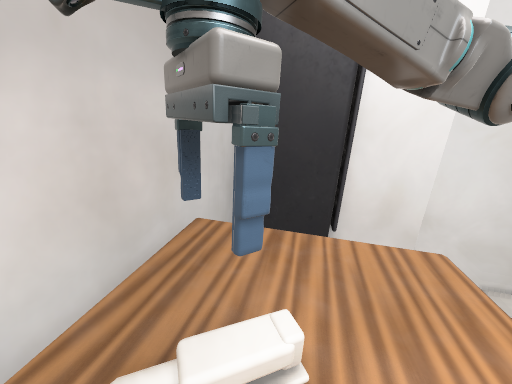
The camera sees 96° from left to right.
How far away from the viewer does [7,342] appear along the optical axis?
312 millimetres

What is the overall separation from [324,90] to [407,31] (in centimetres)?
90.3

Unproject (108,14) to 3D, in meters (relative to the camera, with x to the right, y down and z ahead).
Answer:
(-0.258, -0.311, 0.402)

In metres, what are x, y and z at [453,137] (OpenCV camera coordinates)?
(1.224, -0.338, 1.421)

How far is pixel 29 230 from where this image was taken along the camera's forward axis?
1.057 feet

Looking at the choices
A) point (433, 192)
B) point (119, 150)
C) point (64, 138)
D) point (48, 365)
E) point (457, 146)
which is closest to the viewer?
point (48, 365)

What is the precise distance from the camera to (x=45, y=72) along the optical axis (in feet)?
1.043

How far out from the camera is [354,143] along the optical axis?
4.018 feet

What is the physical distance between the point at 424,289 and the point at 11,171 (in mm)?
637

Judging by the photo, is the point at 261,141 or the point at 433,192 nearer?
the point at 261,141

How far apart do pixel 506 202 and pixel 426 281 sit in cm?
166.5

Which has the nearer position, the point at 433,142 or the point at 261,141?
the point at 261,141

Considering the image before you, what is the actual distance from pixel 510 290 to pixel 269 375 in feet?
7.530

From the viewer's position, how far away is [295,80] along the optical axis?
1036 mm

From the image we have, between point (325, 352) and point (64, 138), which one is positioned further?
point (64, 138)

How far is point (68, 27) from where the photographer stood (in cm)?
34.0

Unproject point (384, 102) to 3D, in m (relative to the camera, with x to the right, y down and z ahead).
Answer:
(0.641, -0.446, 1.143)

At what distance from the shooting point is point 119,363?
9.64 inches

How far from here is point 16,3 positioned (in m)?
0.279

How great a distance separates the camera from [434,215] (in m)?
1.571

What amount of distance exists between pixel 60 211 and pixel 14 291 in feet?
0.386

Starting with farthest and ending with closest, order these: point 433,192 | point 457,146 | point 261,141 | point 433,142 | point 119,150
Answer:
point 433,192 > point 457,146 > point 433,142 > point 119,150 > point 261,141

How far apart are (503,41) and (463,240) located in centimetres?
186.3
